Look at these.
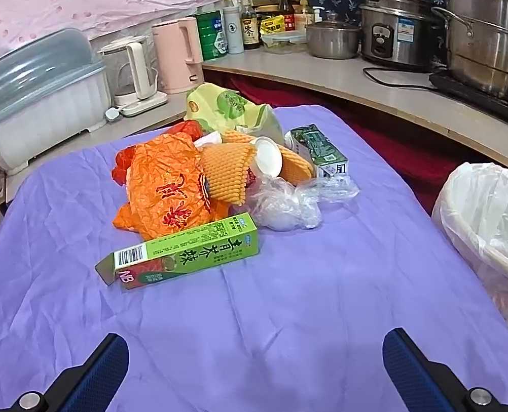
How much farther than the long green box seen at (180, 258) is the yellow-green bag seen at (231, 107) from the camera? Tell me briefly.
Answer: Around 18.9 centimetres deeper.
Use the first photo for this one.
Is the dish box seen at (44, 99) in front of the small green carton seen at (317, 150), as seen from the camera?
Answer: no
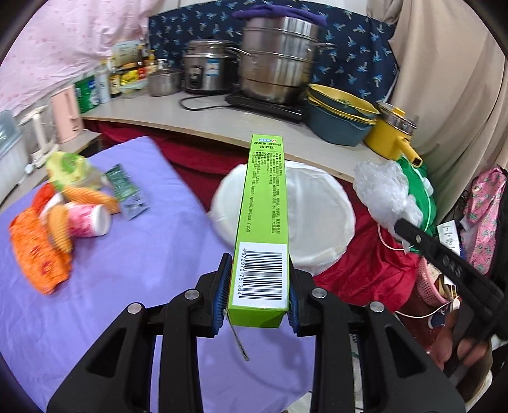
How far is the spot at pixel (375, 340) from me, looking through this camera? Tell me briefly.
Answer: 4.5 centimetres, roughly.
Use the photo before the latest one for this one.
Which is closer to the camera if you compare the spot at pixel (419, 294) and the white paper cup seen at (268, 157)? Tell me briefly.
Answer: I'd say the spot at pixel (419, 294).
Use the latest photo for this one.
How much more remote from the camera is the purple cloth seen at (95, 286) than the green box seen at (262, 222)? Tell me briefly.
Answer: Estimated 9.3 centimetres.
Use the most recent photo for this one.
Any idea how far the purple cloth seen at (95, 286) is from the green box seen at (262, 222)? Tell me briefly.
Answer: 28.0 centimetres or so.
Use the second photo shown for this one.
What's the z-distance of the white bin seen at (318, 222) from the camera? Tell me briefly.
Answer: 44.1 centimetres, roughly.
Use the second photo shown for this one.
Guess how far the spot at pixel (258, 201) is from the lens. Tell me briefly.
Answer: 11.7 centimetres from the camera.
